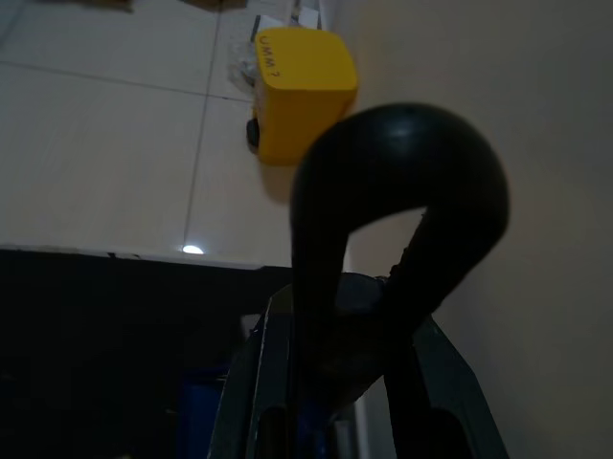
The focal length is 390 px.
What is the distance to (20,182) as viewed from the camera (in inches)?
32.68

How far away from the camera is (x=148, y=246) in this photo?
0.825 metres

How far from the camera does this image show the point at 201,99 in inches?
41.52

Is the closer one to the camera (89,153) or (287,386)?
(287,386)

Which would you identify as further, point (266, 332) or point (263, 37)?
point (263, 37)

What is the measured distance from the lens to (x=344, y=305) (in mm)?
73

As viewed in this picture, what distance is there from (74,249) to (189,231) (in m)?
0.228

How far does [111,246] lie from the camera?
0.809m

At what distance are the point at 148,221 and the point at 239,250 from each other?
20.8 centimetres

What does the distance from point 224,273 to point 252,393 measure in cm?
78.5

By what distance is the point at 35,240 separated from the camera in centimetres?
78.6

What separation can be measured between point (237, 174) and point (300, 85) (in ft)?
0.908

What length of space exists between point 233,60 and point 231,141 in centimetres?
31.7

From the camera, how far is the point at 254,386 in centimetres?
6.7

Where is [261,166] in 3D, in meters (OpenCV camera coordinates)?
(-0.118, -0.151, 0.990)

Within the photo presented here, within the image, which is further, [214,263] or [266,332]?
[214,263]

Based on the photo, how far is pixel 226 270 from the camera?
0.833 m

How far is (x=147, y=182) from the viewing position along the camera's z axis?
89.4 cm

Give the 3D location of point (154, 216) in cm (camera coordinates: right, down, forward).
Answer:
(-33.8, -2.1, 85.8)

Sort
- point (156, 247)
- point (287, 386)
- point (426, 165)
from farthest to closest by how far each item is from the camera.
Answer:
point (156, 247)
point (287, 386)
point (426, 165)

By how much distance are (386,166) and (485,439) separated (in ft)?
0.169

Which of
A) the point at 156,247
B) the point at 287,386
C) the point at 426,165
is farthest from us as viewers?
the point at 156,247

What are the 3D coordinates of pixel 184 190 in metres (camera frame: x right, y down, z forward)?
(-0.287, -0.083, 0.906)
